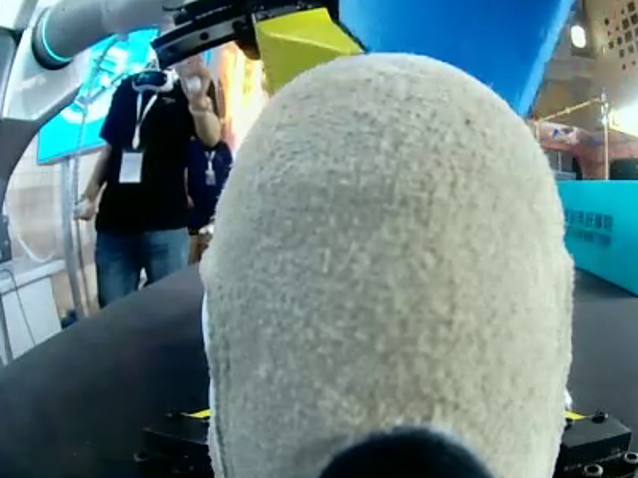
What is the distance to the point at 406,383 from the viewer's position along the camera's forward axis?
37 millimetres

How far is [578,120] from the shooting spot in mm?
4422

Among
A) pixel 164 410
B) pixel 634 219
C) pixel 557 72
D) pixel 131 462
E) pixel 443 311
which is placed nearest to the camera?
pixel 443 311

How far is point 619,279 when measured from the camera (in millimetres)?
296

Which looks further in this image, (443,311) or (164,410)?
(164,410)

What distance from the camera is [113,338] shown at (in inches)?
10.08

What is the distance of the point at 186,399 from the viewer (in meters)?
0.17

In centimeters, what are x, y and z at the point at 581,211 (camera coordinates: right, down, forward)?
(39.3, -5.5, 39.5)

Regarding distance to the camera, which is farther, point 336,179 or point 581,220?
point 581,220

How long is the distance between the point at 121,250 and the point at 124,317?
91.4cm

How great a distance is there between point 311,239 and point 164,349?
0.24m

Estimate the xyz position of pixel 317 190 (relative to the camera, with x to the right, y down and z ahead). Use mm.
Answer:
(0, -7, 46)

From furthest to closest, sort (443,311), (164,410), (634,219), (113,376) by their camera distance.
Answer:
(634,219)
(113,376)
(164,410)
(443,311)

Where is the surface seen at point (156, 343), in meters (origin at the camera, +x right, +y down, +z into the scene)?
(-0.139, 0.080, 0.247)

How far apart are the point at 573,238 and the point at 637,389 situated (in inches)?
15.16

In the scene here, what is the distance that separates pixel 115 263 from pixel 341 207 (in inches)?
49.98

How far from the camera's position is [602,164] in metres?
4.20

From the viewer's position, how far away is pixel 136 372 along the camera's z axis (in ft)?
0.66

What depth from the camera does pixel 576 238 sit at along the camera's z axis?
1.345 feet

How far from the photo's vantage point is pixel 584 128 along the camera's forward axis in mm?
4353

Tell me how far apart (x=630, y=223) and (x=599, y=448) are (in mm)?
400

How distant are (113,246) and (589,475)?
129.5 cm

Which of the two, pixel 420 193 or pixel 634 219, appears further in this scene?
pixel 634 219
